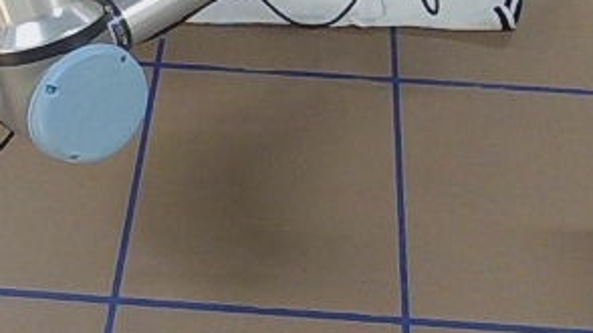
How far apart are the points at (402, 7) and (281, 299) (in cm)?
56.9
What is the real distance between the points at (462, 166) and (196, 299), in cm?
45.2
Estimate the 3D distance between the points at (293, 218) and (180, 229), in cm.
16.6
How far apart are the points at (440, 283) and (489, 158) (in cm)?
22.6
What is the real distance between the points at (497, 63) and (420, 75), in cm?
13.5
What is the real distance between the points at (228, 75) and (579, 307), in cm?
62.7
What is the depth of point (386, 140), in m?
1.176
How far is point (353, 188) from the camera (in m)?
1.124
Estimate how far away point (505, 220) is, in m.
1.090
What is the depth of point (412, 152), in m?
1.156
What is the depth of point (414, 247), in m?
1.068
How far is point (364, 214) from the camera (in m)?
1.095
